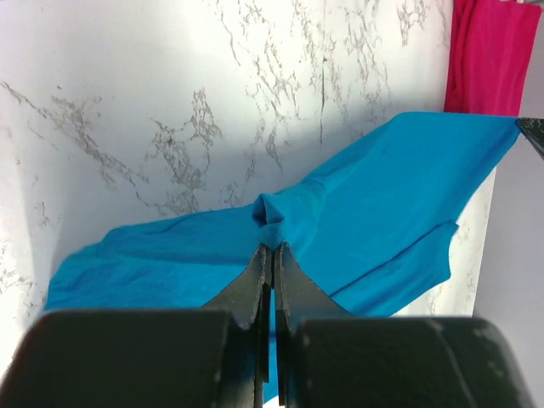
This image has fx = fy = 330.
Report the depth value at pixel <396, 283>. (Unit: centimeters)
Approx. 47.2 cm
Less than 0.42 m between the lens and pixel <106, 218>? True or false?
True
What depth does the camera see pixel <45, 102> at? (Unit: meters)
Approx. 0.240 m
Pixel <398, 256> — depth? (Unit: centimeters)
Approx. 46.3 cm
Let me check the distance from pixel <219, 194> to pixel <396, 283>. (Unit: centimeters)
Approx. 29.1 cm
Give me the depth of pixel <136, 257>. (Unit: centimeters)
Approx. 27.9 cm
